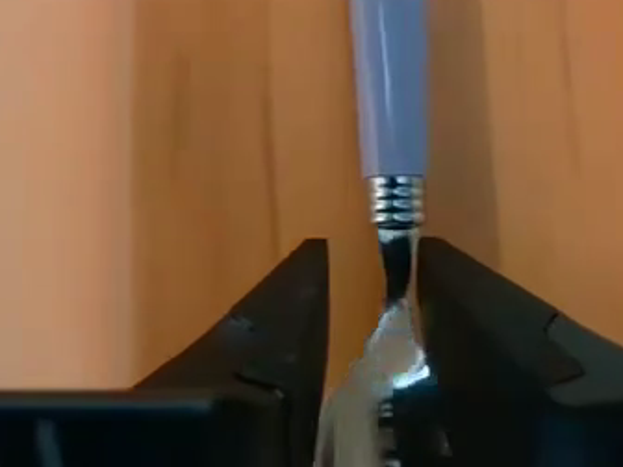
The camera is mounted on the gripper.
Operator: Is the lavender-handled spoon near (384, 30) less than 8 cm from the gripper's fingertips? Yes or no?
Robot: yes
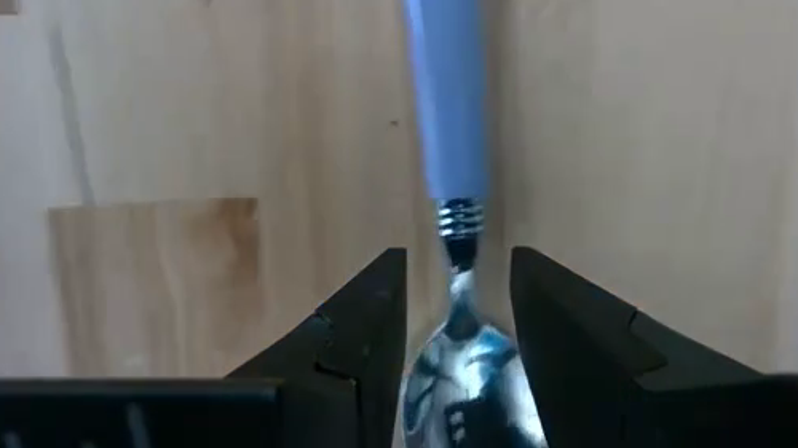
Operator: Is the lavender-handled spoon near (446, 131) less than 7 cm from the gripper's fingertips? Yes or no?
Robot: yes
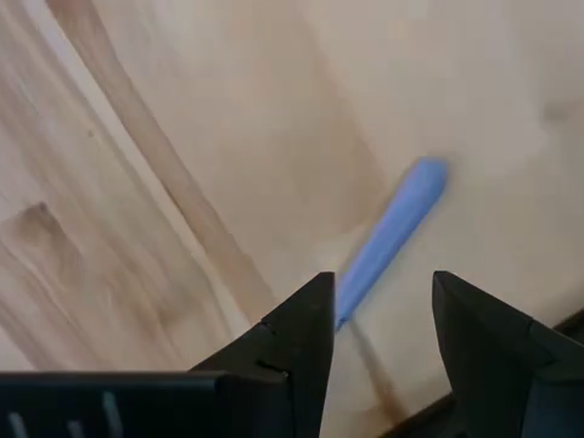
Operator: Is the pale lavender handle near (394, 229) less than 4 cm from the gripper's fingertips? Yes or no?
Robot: no
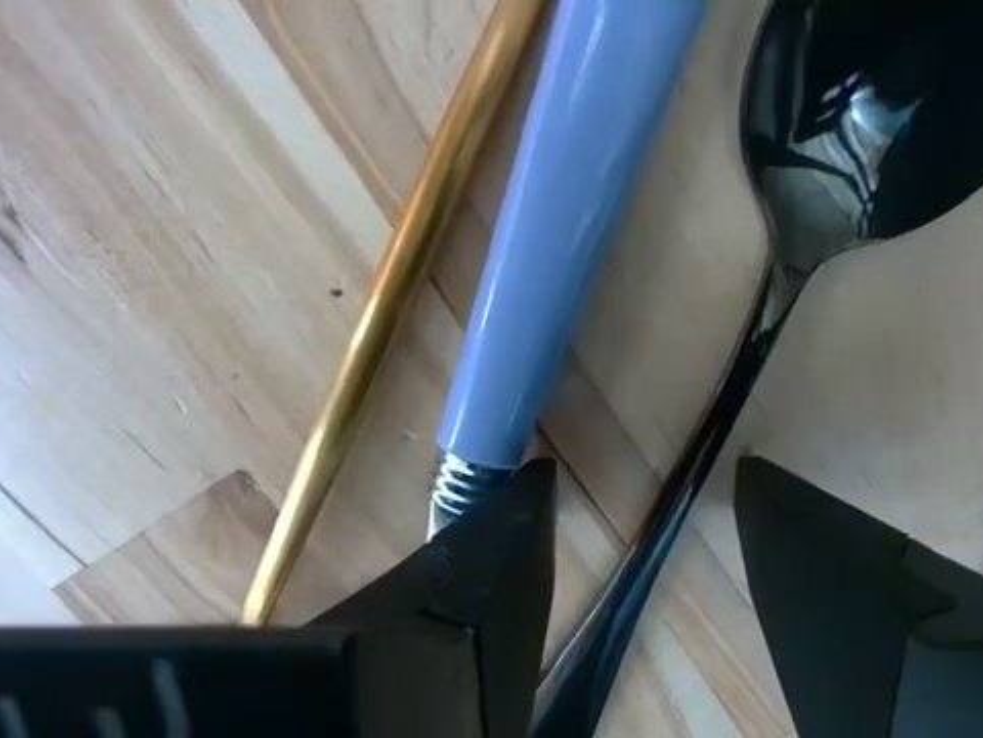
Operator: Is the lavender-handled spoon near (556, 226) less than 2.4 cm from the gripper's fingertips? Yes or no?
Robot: no
